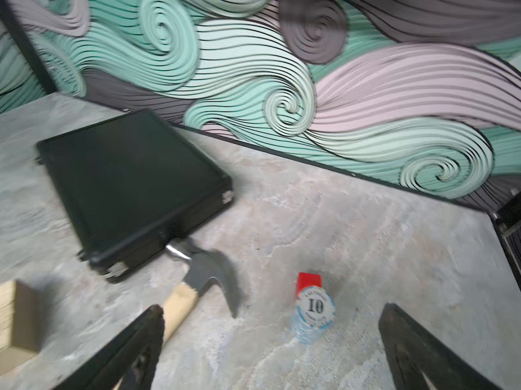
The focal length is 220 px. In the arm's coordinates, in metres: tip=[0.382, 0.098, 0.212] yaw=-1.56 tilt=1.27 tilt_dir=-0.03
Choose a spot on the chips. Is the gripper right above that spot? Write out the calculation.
Chips: at (314, 312)
Going straight down, the gripper lands at: (248, 388)
Gap right in the image: about 0.065 m
Gap up in the image: about 0.053 m
Image right, in the arm's axes = (cos(yaw), sin(yaw)) = (cos(-1.56), sin(-1.56)) = (0.011, -1.000)
Image up, in the arm's axes = (-sin(yaw), cos(yaw)) = (1.000, 0.011)
Move = gap right * image right + gap up * image up = 0.065 * (0.011, -1.000) + 0.053 * (1.000, 0.011) = (0.054, -0.064) m
Goal = tip + move = (0.382, 0.098) + (0.054, -0.064) = (0.436, 0.034) m
Distance to move = sqrt(0.054^2 + (-0.064)^2) = 0.084 m
Lined up (within 0.02 m)? 0.084 >= 0.02, so no
